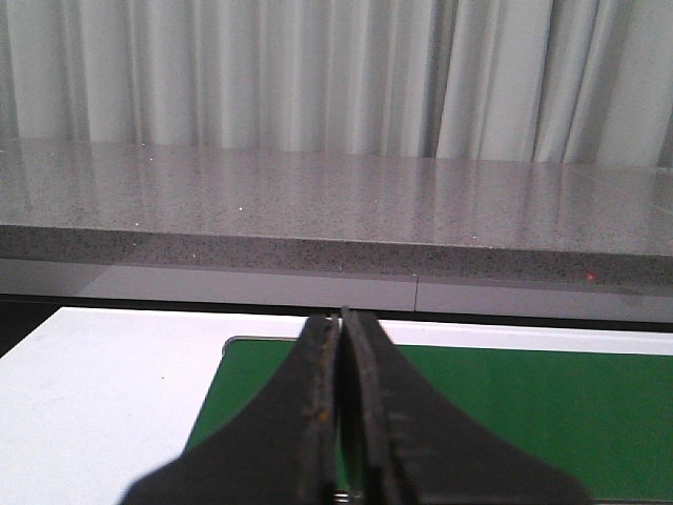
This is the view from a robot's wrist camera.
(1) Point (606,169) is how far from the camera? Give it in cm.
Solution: The camera is 112.6 centimeters from point (606,169).
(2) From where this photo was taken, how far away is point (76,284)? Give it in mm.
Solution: 615 millimeters, roughly.
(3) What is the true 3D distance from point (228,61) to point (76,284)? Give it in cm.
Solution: Roughly 68.7 centimeters in a straight line.
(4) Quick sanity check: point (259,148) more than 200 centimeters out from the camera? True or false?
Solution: false
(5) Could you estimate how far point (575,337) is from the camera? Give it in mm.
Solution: Estimated at 586 millimeters.
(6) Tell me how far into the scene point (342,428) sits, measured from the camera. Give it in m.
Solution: Roughly 0.109 meters from the viewpoint.
